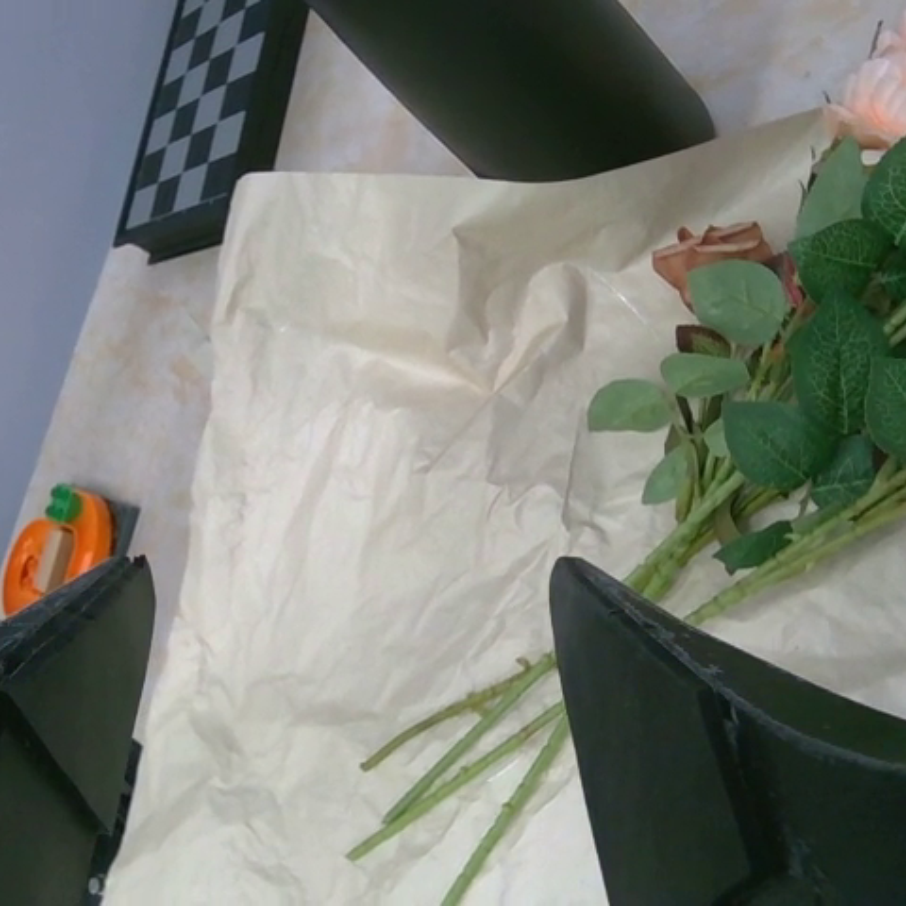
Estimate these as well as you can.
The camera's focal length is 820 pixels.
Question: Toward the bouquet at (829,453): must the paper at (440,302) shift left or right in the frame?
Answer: right

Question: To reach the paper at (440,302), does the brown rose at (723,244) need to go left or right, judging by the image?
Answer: left

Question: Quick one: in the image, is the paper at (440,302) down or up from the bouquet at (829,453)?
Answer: up

